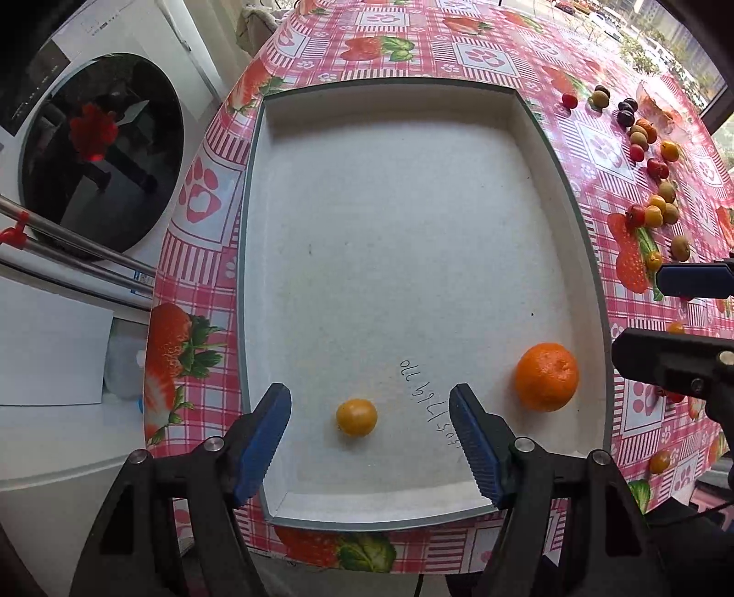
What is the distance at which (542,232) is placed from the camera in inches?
6.68

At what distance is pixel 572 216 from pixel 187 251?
25.6cm

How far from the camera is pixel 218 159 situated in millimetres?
169

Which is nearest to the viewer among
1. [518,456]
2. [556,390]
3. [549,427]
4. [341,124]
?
[518,456]

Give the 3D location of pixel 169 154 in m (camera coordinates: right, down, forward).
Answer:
(-0.562, -0.448, 0.555)

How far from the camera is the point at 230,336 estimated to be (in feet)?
0.559

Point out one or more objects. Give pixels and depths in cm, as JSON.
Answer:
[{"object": "small yellow fruit", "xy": [357, 417], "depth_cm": 14.1}, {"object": "tray", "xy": [413, 221], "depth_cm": 17.4}]

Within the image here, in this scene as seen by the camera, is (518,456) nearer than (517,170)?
Yes

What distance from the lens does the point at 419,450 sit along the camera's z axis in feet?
0.495

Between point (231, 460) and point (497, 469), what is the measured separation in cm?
7.5

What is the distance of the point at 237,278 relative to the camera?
5.57 inches

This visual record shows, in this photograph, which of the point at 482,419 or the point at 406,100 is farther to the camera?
the point at 406,100

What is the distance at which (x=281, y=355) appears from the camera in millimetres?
164

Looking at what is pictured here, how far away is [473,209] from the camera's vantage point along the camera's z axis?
6.85 inches

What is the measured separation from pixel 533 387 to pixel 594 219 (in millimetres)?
162

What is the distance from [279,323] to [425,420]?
4.11 inches

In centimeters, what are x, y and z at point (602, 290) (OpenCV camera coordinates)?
(14.3, -1.4, 13.0)

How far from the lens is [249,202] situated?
0.152m
